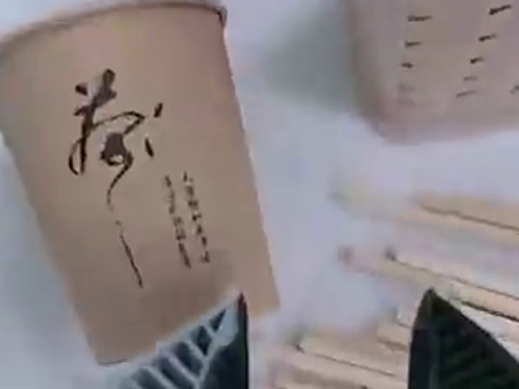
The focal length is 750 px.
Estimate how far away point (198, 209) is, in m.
0.185
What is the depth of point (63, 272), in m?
0.194
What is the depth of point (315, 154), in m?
0.243
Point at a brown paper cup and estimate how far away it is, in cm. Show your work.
Pixel: (113, 101)
Endpoints: (33, 207), (243, 135)
Size in the image = sqrt((243 - 33)^2 + (207 - 135)^2) = 222 px
Real size ≈ 5.7 cm
Distance from the camera = focal length * real size / size in the image = 750 * 5.7 / 222 = 19.3 cm
